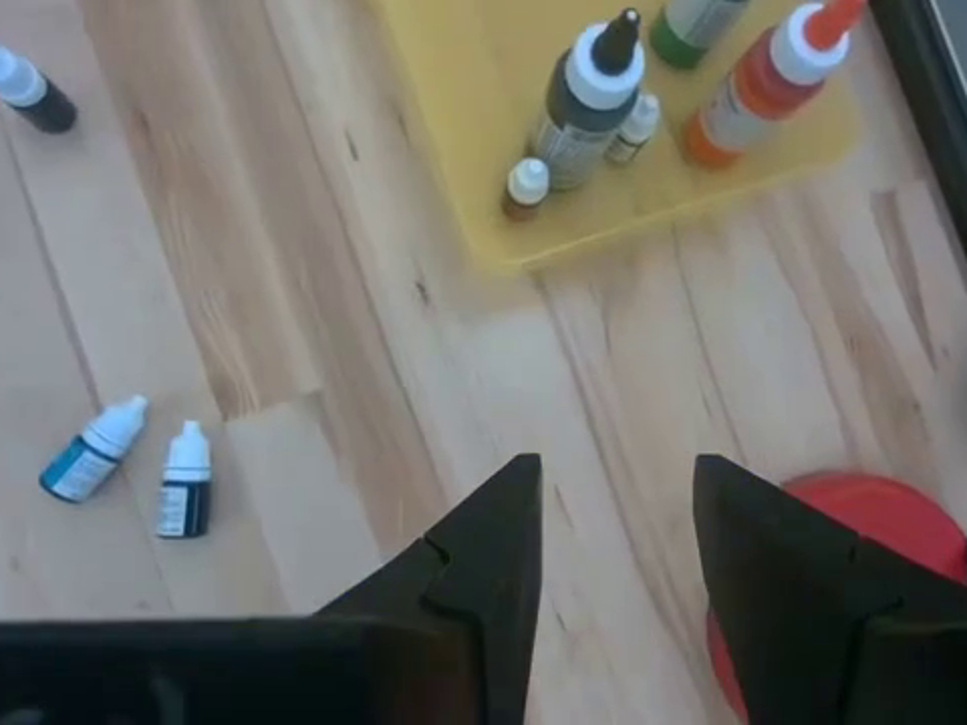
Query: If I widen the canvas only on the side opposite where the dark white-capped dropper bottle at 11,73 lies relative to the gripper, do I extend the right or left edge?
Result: Right
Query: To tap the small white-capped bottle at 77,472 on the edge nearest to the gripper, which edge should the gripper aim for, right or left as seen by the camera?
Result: Right
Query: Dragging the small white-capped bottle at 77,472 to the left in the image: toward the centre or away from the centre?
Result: Away from the centre
